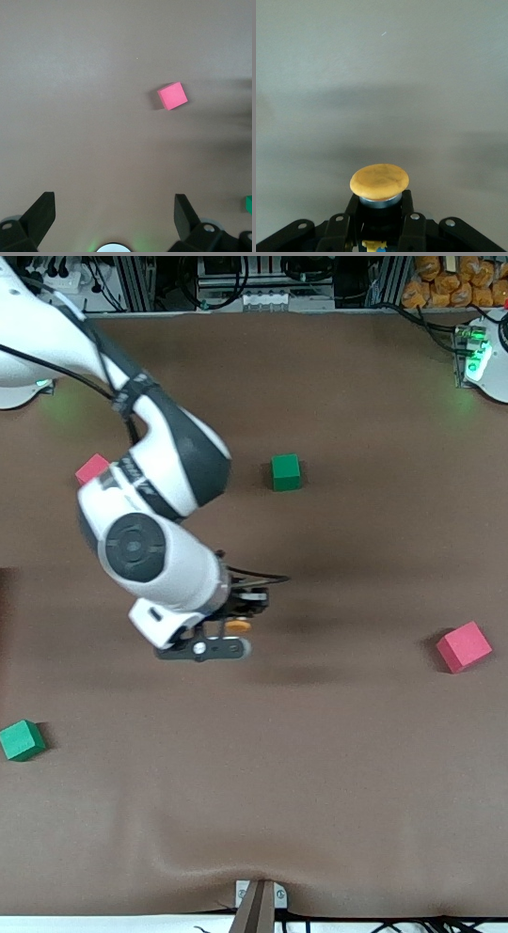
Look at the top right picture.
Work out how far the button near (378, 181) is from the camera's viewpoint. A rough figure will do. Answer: Roughly 14 centimeters from the viewpoint.
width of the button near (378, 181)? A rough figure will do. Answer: The button near (378, 181): about 4 centimeters.
